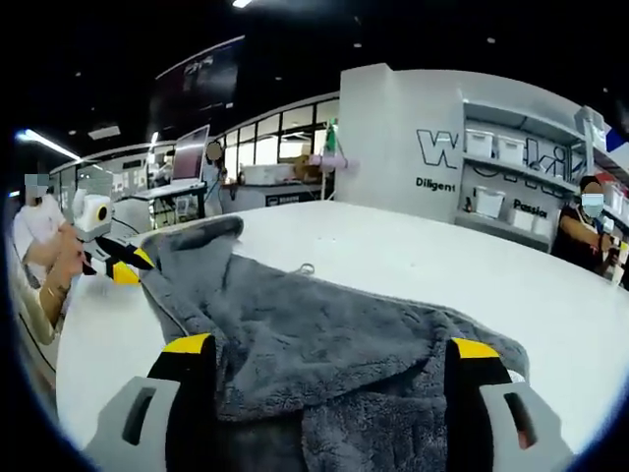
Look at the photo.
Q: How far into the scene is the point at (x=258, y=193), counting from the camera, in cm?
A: 227.9
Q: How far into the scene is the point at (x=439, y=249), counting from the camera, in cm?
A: 47.6
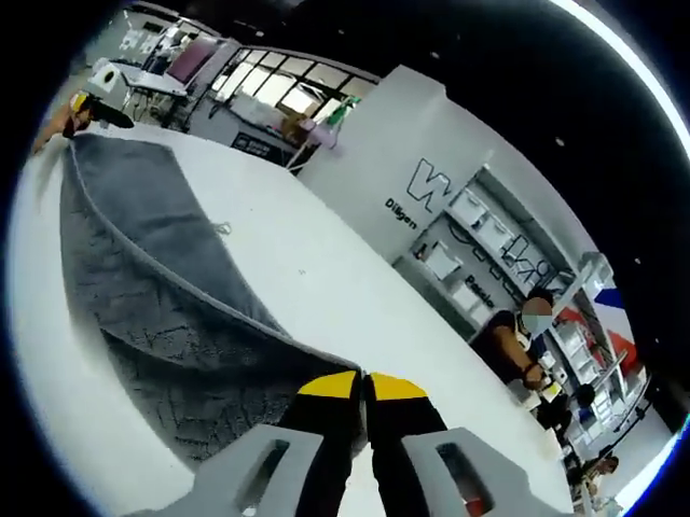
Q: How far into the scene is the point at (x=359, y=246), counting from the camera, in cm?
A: 86.2
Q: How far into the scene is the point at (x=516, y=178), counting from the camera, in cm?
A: 206.0
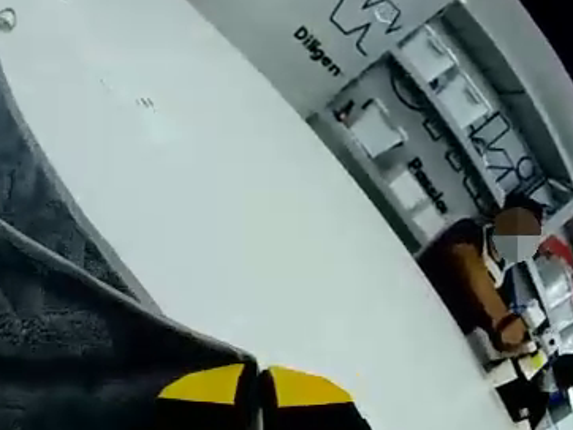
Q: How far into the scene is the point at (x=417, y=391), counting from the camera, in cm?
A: 34.9
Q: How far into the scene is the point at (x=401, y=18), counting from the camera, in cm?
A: 206.9
